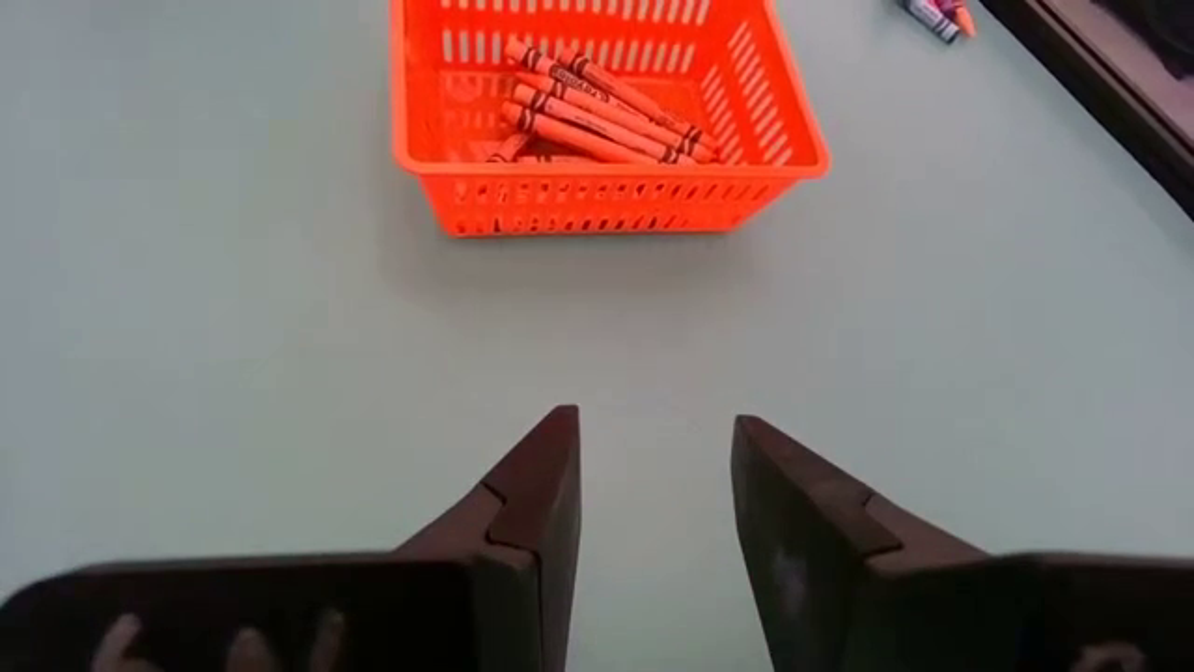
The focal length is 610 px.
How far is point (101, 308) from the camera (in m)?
0.200
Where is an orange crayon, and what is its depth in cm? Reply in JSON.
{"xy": [631, 122], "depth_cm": 25.6}
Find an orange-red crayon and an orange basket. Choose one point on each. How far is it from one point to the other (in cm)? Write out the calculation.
Orange-red crayon: pixel (532, 99), depth ≈ 25.0 cm
Orange basket: pixel (698, 49), depth ≈ 28.1 cm
Offset in the image plane ≈ 8.2 cm
Depth offset = 28.1 − 25.0 = 3.1 cm
Straight-line distance = √(offset in the image plane² + depth offset²) = √(8.2² + 3.1²) = 8.8 cm
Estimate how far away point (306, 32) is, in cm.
26.5
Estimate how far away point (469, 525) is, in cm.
6.7
